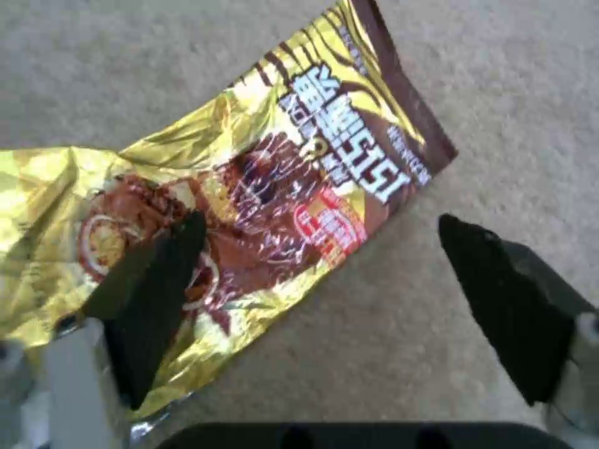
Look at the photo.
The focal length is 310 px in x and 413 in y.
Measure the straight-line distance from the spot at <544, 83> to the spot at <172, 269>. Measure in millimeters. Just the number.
222
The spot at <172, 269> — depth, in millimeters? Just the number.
98
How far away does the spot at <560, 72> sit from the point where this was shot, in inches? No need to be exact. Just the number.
7
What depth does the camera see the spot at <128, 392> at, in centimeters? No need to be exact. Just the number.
8
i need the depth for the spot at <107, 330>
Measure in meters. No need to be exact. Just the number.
0.07
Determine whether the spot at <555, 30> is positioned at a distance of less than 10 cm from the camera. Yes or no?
No.
